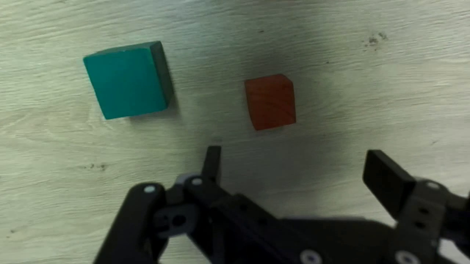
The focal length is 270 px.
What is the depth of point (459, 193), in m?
0.364
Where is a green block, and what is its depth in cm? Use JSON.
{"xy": [126, 81], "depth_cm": 20.4}
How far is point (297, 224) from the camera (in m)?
0.094
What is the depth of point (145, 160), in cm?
28.9
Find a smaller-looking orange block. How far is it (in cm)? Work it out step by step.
Position in the image: (272, 101)
Endpoints: (266, 76), (276, 127)
Size in pixels = sqrt((276 - 266)^2 + (127 - 76)^2) = 52 px
True size ≈ 5.1 cm
Depth = focal length * true size / size in pixels = 270 * 5.1 / 52 = 26.5 cm
